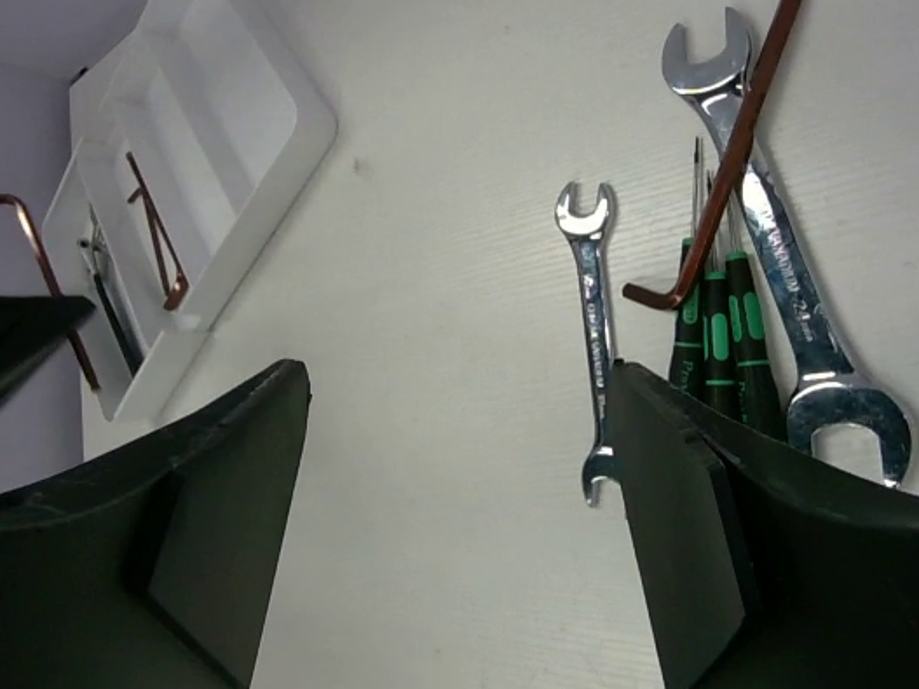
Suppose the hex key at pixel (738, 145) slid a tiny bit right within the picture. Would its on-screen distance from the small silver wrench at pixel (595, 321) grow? yes
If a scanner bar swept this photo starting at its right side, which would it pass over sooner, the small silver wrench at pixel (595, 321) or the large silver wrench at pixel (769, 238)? the large silver wrench
